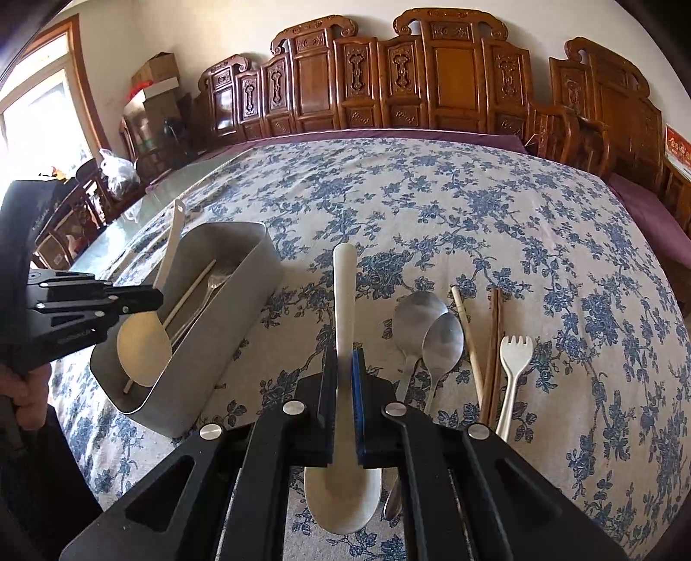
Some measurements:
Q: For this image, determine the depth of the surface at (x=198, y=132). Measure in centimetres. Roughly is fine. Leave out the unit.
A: 153
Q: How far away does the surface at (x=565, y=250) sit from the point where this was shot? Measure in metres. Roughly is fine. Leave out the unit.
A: 0.23
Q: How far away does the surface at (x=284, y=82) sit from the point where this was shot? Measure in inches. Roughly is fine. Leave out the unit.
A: 44
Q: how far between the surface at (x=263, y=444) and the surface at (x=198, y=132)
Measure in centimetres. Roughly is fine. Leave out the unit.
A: 221
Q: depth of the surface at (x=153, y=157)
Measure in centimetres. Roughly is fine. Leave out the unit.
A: 130
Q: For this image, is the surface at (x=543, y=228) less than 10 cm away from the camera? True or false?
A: false
